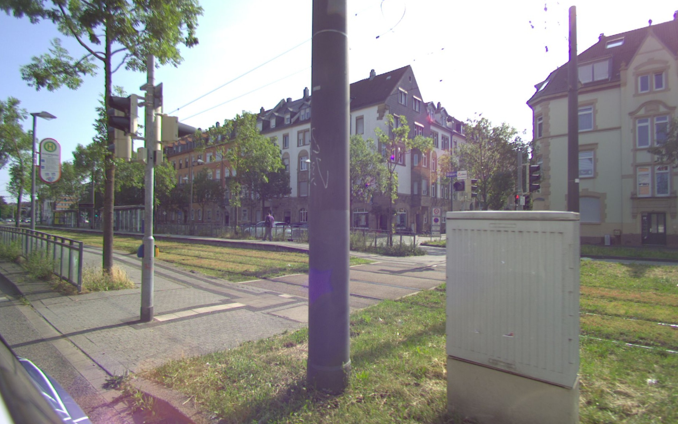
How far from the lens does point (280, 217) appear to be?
52.8m

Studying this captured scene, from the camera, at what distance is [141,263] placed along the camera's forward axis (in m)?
11.1

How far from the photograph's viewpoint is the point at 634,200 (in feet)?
86.1

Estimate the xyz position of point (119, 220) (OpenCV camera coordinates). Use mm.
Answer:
(-24924, 975, 40333)

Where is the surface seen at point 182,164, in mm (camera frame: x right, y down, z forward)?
(-32405, -9488, 73587)

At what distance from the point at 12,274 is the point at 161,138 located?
6.62m

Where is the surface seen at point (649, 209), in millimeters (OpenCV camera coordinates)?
(22095, -183, 25697)

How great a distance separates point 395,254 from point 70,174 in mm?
49198

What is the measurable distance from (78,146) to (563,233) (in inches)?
1956

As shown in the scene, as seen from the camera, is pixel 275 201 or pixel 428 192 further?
pixel 275 201

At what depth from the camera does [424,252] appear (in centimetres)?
1589

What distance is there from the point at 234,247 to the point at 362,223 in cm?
2537

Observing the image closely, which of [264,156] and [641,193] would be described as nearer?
[264,156]

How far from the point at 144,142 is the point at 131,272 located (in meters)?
5.82

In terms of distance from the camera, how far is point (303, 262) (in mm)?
12960

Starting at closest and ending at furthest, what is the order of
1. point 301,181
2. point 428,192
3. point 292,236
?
point 292,236, point 428,192, point 301,181

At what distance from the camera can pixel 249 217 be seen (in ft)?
189

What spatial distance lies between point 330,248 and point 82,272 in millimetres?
11324

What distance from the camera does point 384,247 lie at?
16325mm

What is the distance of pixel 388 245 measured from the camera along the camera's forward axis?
16.6m

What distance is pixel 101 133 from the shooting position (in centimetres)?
755

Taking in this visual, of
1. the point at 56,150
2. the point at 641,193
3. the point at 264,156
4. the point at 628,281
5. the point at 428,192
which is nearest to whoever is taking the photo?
the point at 628,281
